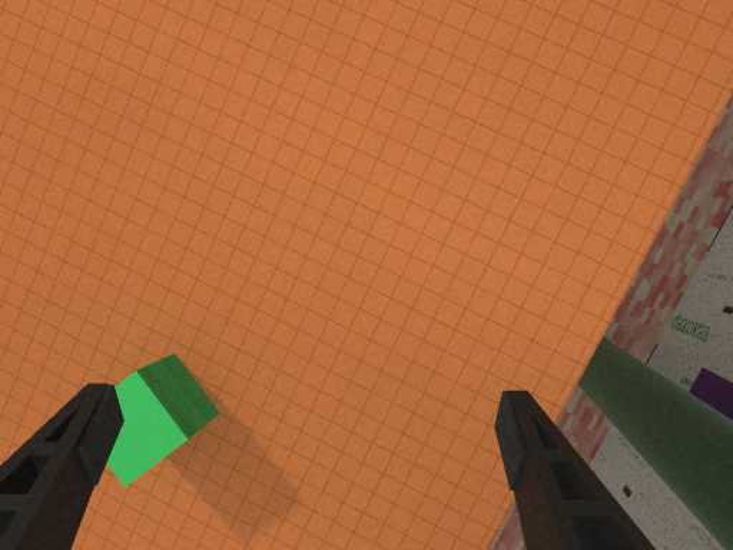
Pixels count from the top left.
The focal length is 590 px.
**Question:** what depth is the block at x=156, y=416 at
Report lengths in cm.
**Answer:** 26.5

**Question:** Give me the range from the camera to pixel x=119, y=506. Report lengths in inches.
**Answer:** 12.3

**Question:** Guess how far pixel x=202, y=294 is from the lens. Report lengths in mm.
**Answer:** 299

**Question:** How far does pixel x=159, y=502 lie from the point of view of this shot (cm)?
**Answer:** 31.0

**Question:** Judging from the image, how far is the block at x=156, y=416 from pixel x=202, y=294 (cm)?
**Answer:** 6.4

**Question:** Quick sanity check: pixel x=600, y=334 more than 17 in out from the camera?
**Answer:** nope

